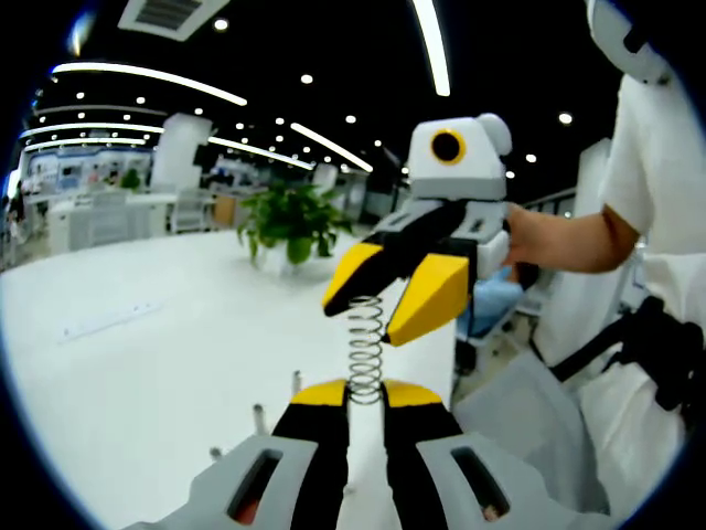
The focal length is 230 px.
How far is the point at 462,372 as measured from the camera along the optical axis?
1010 millimetres

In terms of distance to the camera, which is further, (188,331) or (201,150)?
(201,150)

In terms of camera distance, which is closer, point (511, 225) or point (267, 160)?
point (511, 225)

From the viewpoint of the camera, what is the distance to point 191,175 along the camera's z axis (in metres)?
3.896

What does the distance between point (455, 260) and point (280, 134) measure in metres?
6.245

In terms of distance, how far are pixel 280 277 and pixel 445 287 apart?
0.674 m

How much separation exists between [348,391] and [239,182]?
6055 millimetres

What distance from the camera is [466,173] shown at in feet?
0.483

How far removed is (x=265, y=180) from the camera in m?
5.378

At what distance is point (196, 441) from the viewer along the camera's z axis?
163 mm

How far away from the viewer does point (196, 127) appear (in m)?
3.572

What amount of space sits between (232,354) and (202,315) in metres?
0.144

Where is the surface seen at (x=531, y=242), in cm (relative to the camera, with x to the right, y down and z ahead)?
(17.8, -3.0, 19.6)

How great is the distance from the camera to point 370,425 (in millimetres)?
269

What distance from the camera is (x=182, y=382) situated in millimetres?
233

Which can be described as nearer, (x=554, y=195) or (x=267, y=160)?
(x=554, y=195)

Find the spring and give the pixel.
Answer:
[364,343]

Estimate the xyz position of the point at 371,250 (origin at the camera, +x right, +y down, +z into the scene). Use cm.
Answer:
(0.6, -1.1, 12.7)
